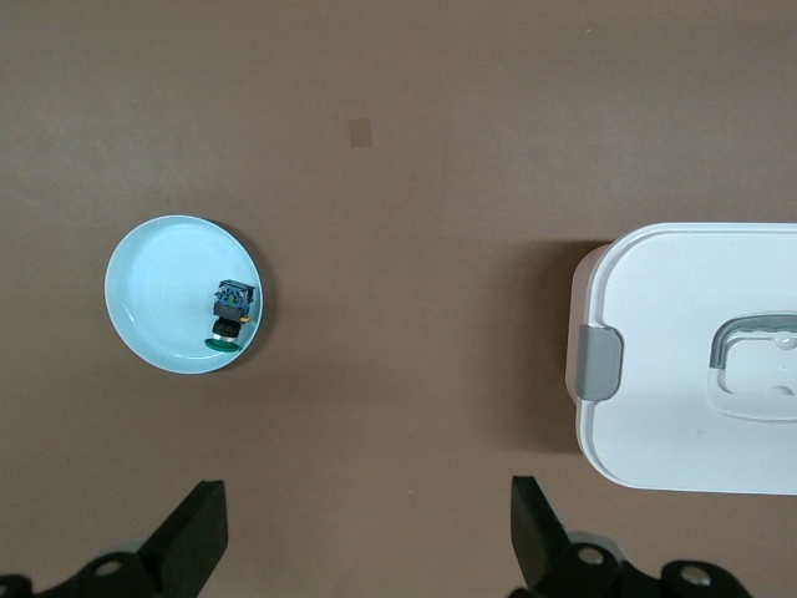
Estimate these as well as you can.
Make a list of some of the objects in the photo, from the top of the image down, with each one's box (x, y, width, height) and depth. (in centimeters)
1. light blue plate: [105, 216, 158, 158]; 56.8 cm
2. white plastic storage box: [567, 223, 230, 272]; 40.4 cm
3. small toy figure: [204, 280, 51, 73]; 54.1 cm

